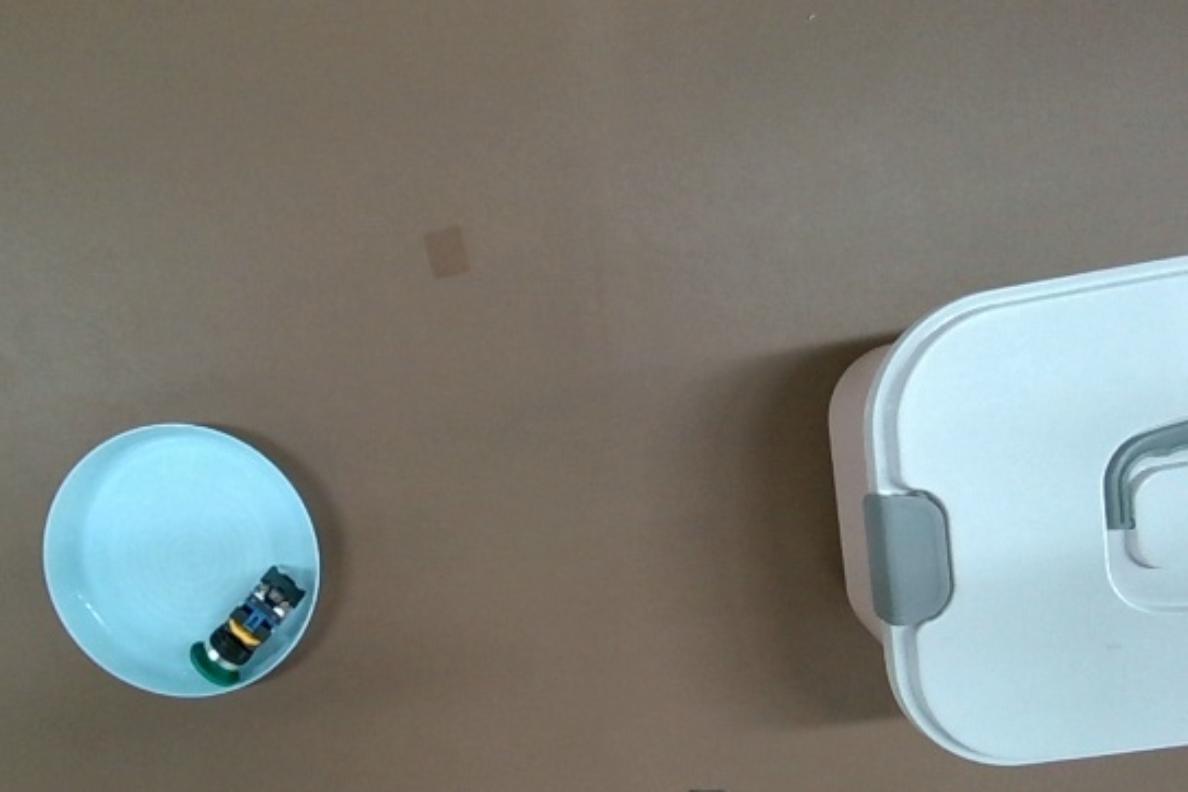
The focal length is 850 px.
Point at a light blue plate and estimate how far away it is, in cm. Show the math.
Position in the image: (169, 521)
Opposite edges: (44, 561), (318, 561)
Size in the image = 318 - 44 = 274 px
True size ≈ 18.6 cm
Distance from the camera = focal length × true size / size in the image = 850 × 18.6 / 274 = 57.7 cm
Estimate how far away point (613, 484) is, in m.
0.559
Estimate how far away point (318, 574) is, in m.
0.554
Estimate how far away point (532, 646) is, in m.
0.577
